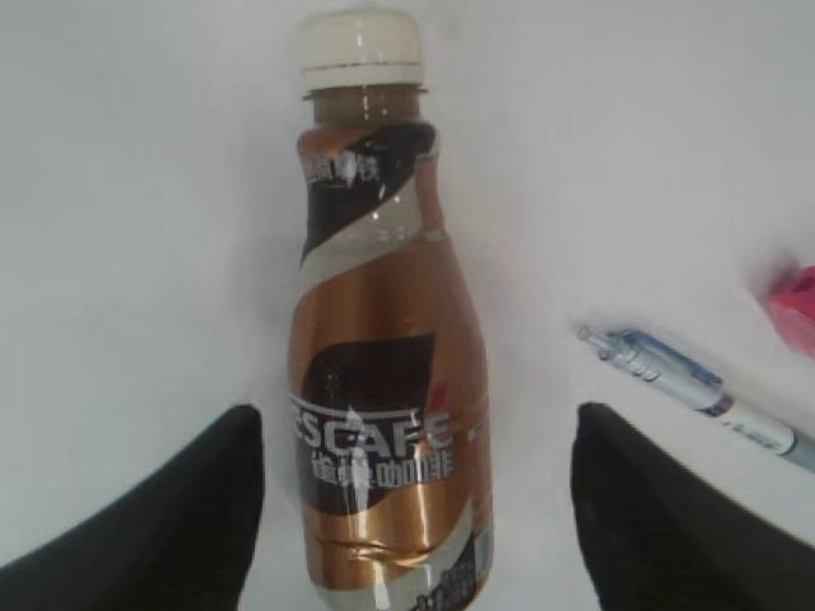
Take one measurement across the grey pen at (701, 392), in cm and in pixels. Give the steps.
Actual span ≈ 1.5 cm
Endpoints: (693, 408), (712, 372)
Span in the image = √((712 - 693)² + (408 - 372)²) = 41 px
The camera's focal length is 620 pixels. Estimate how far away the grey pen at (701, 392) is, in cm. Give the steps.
Distance from the camera = focal length × actual span / span in the image = 620 × 1.5 / 41 = 22.7 cm
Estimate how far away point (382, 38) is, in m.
0.149
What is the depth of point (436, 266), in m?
0.160
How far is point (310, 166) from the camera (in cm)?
16.1
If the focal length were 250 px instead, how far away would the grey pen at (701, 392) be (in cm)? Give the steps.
Distance from the camera = focal length × actual span / span in the image = 250 × 1.5 / 41 = 9.1 cm
